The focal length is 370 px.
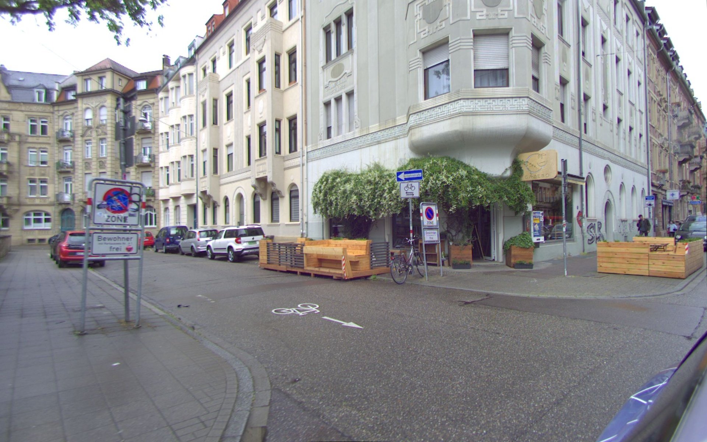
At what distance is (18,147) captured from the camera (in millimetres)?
43581

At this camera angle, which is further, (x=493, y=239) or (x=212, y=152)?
(x=212, y=152)

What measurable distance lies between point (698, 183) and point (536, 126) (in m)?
46.5

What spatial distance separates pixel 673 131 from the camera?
33437 mm

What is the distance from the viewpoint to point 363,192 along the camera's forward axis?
13824mm

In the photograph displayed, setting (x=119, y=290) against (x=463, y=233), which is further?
(x=463, y=233)

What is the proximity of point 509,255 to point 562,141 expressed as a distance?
6.04 m

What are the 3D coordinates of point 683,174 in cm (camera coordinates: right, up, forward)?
(3427, 419, 3744)

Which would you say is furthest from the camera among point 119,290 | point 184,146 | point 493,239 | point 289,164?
point 184,146

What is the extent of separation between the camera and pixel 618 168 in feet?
67.8

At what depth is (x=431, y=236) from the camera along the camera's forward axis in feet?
34.3

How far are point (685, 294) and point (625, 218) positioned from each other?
55.4ft

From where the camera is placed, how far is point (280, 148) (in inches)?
817

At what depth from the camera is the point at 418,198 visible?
11953 mm

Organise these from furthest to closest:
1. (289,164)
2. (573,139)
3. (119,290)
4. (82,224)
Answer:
(82,224)
(289,164)
(573,139)
(119,290)

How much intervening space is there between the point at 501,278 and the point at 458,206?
2499 mm

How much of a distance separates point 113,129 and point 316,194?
120ft

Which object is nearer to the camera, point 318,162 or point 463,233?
point 463,233

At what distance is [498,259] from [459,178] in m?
3.47

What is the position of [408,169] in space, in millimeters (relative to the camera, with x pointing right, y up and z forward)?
(1725, 1316, 10564)

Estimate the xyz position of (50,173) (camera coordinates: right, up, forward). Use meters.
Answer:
(-36.48, 5.08, 44.64)

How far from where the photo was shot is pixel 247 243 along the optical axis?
17.4 m

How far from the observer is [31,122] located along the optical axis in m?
44.4
